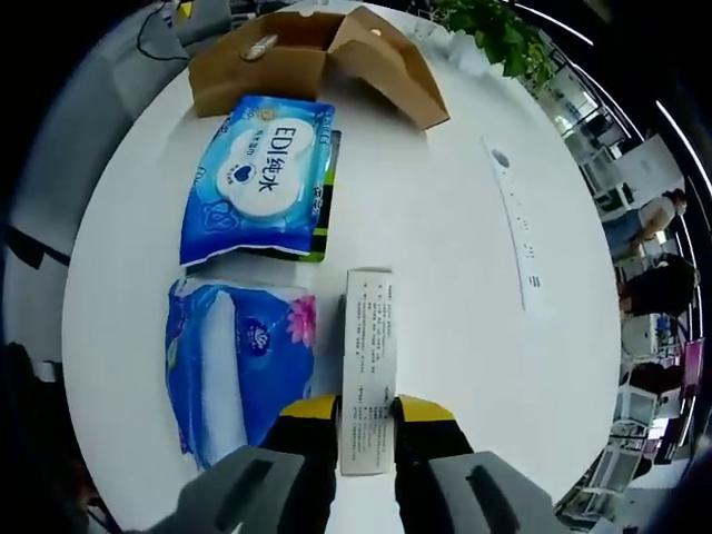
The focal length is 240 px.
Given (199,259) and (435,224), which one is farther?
(435,224)

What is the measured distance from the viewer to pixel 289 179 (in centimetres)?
15.7

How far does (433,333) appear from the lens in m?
0.200

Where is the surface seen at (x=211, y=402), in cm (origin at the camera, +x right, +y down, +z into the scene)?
(-7.7, 5.8, 8.9)

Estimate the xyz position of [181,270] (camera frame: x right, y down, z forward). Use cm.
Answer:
(-15.2, -1.2, 15.0)

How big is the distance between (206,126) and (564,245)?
1.921ft

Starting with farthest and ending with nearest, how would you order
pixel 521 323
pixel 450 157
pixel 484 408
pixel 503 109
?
pixel 503 109 → pixel 450 157 → pixel 521 323 → pixel 484 408

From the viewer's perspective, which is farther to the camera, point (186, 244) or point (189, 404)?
point (186, 244)

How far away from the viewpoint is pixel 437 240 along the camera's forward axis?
22.3 centimetres

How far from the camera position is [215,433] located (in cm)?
8.4

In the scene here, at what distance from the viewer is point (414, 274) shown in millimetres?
207

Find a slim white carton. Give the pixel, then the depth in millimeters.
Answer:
(367, 362), 122 millimeters

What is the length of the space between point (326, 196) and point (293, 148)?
0.053m

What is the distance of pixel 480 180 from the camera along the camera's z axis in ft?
0.887

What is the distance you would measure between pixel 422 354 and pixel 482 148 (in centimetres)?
32.9

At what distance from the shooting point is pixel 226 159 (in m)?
0.151

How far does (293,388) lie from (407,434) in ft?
0.234

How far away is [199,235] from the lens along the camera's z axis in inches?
5.15
